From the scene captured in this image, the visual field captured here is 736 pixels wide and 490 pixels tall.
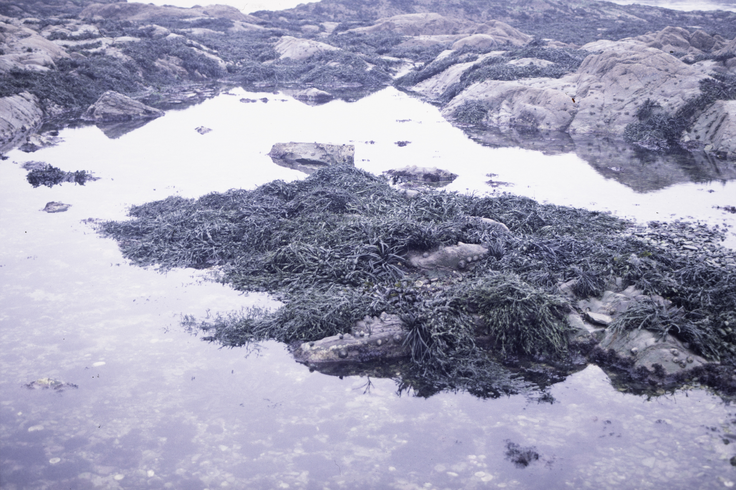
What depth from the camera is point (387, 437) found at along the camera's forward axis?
14.9 feet

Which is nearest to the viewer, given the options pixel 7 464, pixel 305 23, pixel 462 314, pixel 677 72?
pixel 7 464

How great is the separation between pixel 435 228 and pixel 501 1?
220ft

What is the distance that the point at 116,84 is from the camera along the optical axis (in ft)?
76.6

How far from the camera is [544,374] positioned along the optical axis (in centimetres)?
541

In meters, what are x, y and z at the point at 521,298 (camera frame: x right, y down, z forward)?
(1.90, 0.66, 5.88)

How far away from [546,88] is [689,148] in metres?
6.03

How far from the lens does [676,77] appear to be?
16.9m

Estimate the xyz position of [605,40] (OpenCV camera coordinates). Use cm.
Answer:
(1604, -1382, 3219)

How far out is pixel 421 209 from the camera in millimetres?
8945

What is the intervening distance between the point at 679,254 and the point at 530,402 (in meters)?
4.25

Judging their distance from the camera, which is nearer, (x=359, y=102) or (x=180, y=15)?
(x=359, y=102)

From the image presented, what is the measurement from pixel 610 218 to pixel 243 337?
24.1 feet

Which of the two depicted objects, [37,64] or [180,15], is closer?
[37,64]

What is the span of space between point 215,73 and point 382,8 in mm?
40224

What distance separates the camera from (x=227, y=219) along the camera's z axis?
9.15m

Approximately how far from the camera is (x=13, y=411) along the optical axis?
4742 millimetres

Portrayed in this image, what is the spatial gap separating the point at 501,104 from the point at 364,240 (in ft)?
46.1

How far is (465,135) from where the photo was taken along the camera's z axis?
1711 cm

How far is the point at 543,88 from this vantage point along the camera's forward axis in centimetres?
1917

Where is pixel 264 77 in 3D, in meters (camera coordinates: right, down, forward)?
(-6.49, -10.51, 29.91)

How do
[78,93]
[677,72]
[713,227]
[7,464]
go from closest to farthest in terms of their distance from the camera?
[7,464] → [713,227] → [677,72] → [78,93]

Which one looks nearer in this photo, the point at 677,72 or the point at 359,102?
the point at 677,72
